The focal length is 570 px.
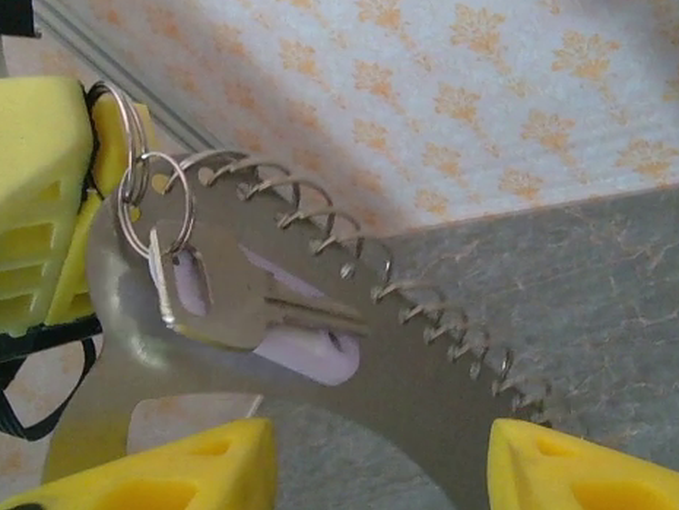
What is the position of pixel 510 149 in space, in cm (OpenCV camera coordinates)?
(18.1, -11.1, 58.8)

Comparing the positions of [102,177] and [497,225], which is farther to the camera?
[497,225]

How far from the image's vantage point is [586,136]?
52.3 cm

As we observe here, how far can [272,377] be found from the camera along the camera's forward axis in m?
0.111

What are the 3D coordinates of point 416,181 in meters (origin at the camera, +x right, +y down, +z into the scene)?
(0.099, -0.093, 0.716)

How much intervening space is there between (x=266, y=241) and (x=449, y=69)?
479mm

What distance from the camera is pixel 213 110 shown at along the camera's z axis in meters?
0.807

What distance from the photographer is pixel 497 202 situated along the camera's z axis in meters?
0.671

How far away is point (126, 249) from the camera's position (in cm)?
10.6

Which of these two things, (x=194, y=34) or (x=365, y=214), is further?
(x=365, y=214)

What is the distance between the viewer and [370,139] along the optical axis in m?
0.691

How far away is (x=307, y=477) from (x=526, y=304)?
0.994 ft

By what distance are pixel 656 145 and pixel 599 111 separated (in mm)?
60

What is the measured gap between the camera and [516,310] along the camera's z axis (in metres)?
0.563

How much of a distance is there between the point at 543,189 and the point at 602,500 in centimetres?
58.5

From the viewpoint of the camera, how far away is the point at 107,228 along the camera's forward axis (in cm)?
11.0

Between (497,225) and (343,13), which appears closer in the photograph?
(343,13)

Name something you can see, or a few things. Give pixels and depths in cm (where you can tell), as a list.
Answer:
- small key (281, 310): 10.6 cm
- broad oval keyring (302, 348)
